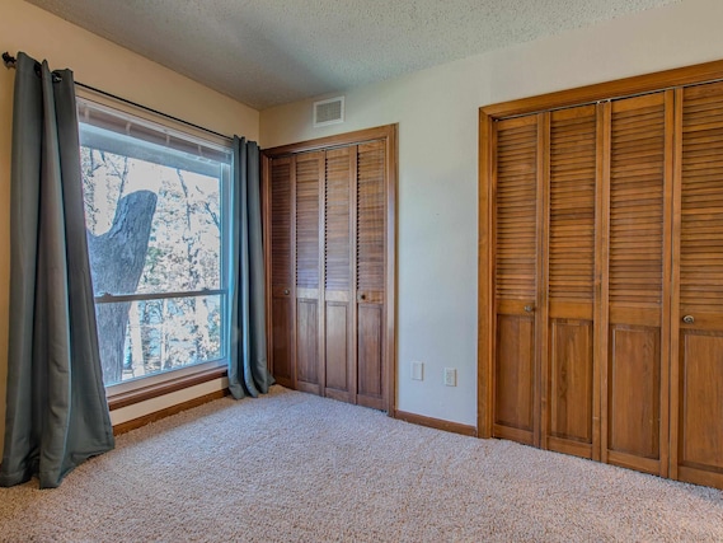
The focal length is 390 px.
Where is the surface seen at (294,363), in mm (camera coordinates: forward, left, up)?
(3433, 584, -794)

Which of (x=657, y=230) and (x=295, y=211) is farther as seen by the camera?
(x=295, y=211)

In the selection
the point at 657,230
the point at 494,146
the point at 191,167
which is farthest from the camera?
the point at 191,167

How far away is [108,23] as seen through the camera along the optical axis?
2270 mm

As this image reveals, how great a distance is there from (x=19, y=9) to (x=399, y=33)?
2008 mm

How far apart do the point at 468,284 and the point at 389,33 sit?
5.17 ft

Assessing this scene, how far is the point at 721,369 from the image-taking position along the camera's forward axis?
6.29 ft

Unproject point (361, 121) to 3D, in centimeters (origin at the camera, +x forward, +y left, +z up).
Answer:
(298, 0, 113)

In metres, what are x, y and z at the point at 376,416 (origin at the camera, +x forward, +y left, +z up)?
(2.85, -0.11, -1.05)

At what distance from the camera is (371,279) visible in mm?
2999

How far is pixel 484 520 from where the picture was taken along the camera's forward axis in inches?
66.5

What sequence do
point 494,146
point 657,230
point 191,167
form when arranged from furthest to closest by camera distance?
point 191,167, point 494,146, point 657,230

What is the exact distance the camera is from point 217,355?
130 inches

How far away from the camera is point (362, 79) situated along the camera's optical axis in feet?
9.41

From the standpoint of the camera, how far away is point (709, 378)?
194 cm

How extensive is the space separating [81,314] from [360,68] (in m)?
2.29

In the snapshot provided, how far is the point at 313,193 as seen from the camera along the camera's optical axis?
3.28 metres

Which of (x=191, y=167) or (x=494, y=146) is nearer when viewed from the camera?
(x=494, y=146)

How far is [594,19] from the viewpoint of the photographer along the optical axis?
2114 mm

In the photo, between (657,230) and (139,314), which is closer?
(657,230)

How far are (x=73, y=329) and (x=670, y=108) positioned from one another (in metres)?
3.39

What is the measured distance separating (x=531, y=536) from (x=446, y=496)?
1.31 feet

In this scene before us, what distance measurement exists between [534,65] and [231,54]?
1.89m
